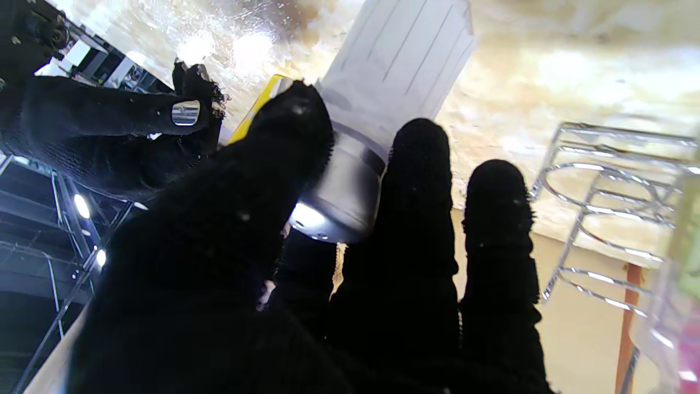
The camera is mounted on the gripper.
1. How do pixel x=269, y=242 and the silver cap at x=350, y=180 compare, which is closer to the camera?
Pixel x=269, y=242 is nearer the lens.
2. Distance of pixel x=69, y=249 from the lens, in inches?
Pixel x=69, y=249 sits about 131.9 inches away.
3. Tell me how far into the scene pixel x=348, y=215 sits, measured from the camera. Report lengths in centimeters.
I'd say 9.8 centimeters.
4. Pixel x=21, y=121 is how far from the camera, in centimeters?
Roughly 17.4 centimeters from the viewpoint.
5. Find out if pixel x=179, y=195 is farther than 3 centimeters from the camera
yep
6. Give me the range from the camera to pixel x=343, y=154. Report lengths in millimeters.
Somewhere near 102 millimeters.
